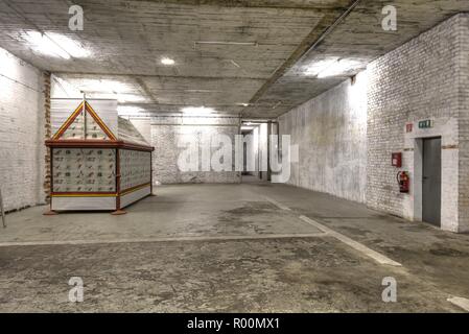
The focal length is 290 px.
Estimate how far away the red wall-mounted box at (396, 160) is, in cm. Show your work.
Edge pixels: (396, 152), (396, 167)
Physical size ~ 38.5 cm
Apparent size = 167 - 152 = 15 px
Distance from the camera = focal length * physical size / apparent size = 290 * 38.5 / 15 = 744.3 cm
